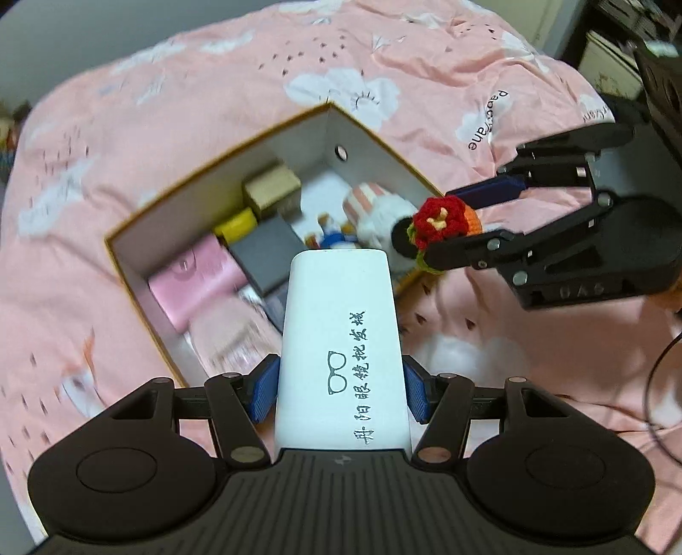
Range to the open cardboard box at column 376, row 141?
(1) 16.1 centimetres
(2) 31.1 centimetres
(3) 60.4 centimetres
(2) 31.1 centimetres
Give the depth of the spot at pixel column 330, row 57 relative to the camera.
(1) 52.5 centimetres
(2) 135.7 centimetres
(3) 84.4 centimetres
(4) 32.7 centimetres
(1) 52.5 centimetres
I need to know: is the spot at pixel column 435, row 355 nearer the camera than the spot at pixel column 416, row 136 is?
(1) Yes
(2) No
(1) Yes
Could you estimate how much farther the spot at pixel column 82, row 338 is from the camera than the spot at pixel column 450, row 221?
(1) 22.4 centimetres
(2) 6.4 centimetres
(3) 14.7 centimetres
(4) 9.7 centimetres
(3) 14.7 centimetres
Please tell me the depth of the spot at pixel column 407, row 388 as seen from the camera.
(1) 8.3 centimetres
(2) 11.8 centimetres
(2) 11.8 centimetres
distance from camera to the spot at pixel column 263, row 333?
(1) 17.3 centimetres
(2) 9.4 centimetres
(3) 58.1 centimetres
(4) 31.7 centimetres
(4) 31.7 centimetres
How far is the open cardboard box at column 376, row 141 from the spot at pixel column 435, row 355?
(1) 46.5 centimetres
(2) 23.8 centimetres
(2) 23.8 centimetres
